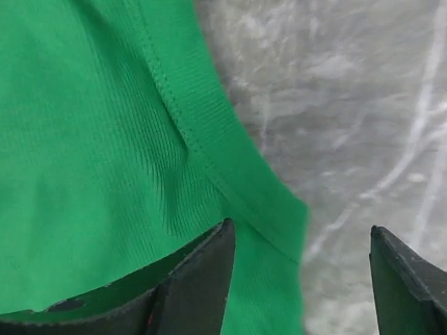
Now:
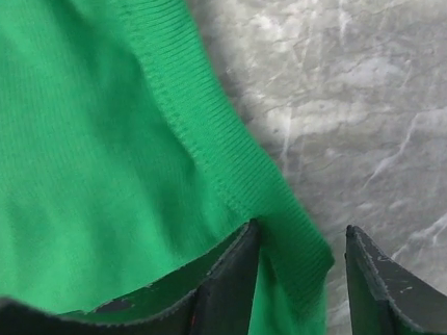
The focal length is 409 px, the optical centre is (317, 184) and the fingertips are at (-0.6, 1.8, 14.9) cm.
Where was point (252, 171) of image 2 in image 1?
[237, 154]
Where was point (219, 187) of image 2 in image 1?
[211, 169]
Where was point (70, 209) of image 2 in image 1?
[88, 188]
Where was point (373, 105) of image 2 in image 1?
[335, 93]
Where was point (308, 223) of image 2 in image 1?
[286, 192]
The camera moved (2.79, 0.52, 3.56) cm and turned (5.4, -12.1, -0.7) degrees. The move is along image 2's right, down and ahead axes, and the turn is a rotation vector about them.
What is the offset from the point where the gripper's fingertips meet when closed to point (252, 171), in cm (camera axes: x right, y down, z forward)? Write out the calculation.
Match in image 1: (237, 154)
Lens distortion: small
With the camera's turn undone = (237, 154) rotated by (-5.4, 12.1, 0.7) degrees = (325, 193)
Disparity in x = 325 - 252 = 73 px
Pixels from centre = 325 - 317 = 8 px
Depth = (focal length * move right - pixels from centre * move ahead) / disparity = (409 * 2.79 - 8 * 3.56) / 73 = (1141.11 - 28.48) / 73 = 1112.63 / 73 = 15.2 cm
Right of the camera = (x - centre x) * depth / focal length = (252 - 317) * 15.2 / 409 = -2.4 cm
Down from the camera = (y - centre y) * depth / focal length = (171 - 184) * 15.2 / 409 = -0.5 cm
From the fingertips = (right, down, depth) - fingertips = (-2.4, -0.5, 15.2) - (-0.6, 1.8, 14.9) = (-1.8, -2.3, 0.3) cm
Between the fingers? no
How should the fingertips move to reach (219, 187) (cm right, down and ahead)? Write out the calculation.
Match in image 1: (211, 169)
Lens distortion: small
With the camera's turn undone = (211, 169) rotated by (-5.4, 12.1, 0.7) degrees = (300, 207)
Disparity in x = 300 - 219 = 81 px
Pixels from centre = 300 - 317 = -17 px
Depth = (focal length * move right - pixels from centre * move ahead) / disparity = (409 * 2.79 - (-17) * 3.56) / 81 = (1141.11 - (-60.52)) / 81 = 1201.63 / 81 = 14.8 cm
Right of the camera = (x - centre x) * depth / focal length = (219 - 317) * 14.8 / 409 = -3.5 cm
Down from the camera = (y - centre y) * depth / focal length = (187 - 184) * 14.8 / 409 = 0.1 cm
From the fingertips = (right, down, depth) - fingertips = (-3.5, 0.1, 14.8) - (-0.6, 1.8, 14.9) = (-2.9, -1.7, -0.1) cm
Between the fingers? maybe
